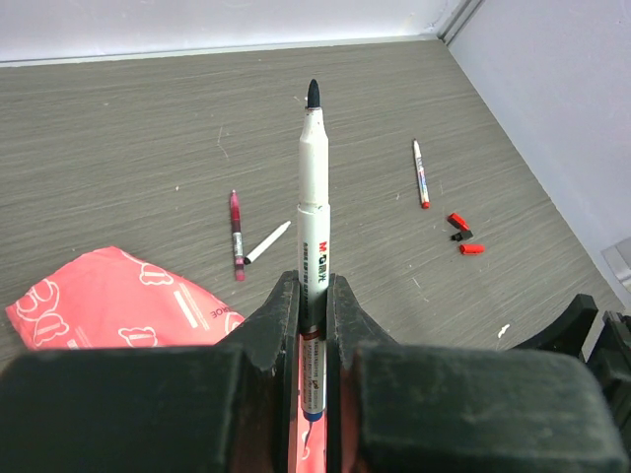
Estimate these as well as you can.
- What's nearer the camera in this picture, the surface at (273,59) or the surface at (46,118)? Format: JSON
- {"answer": "surface at (46,118)"}
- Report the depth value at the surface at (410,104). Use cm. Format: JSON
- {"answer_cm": 69.3}
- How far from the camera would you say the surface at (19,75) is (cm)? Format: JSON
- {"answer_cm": 46.3}
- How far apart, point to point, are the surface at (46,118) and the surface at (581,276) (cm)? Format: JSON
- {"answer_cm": 83.1}
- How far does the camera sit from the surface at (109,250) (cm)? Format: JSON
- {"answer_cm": 38.5}
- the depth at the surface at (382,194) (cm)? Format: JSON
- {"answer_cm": 58.0}
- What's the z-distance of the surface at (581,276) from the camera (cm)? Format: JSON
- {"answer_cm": 66.1}
